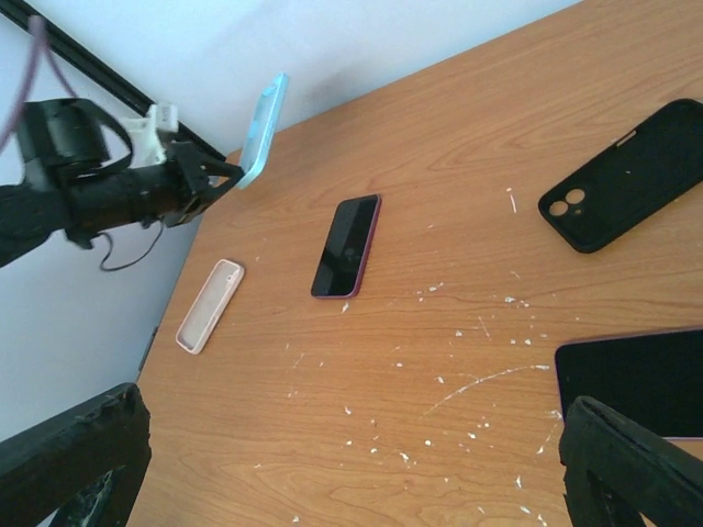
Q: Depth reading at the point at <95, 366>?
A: Somewhere near 74.0cm.
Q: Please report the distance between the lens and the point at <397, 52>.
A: Somewhere near 63.7cm.
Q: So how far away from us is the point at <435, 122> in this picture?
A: The depth is 56.6cm.
